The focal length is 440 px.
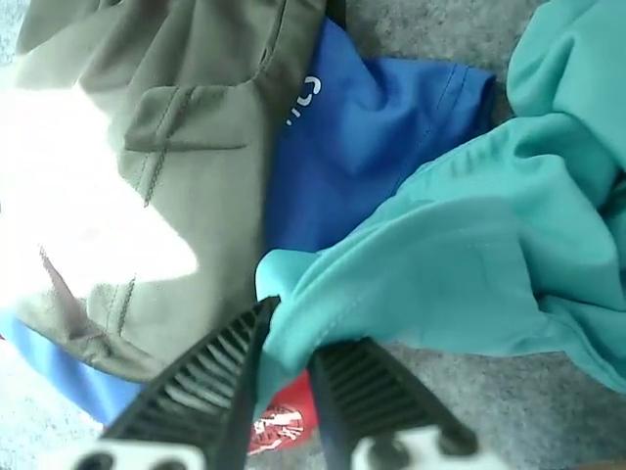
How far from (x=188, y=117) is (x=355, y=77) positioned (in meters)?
0.082

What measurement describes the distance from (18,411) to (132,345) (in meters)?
0.223

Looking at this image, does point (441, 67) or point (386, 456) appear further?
point (441, 67)

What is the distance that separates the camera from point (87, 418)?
1.050 ft

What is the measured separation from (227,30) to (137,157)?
0.239 feet

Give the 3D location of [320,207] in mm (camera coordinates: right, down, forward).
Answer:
(4, -13, 190)

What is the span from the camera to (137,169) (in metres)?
0.177

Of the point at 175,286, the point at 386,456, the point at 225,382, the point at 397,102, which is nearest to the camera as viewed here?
the point at 386,456

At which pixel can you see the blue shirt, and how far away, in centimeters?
(361, 147), 20.4 centimeters

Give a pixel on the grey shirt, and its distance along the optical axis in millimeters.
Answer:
(186, 118), 174 millimeters

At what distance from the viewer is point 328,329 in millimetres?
109

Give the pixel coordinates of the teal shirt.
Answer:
(460, 255)

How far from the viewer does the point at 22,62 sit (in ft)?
0.842

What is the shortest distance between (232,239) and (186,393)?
0.279ft

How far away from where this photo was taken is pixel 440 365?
232mm

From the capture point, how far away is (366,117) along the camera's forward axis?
0.205m

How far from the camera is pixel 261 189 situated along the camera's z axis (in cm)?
17.0

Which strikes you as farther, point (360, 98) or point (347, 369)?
point (360, 98)

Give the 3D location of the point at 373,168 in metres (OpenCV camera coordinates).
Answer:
(0.029, -0.031, 0.205)

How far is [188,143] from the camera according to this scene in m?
0.173

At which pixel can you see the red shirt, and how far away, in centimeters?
(279, 425), 24.1 centimeters
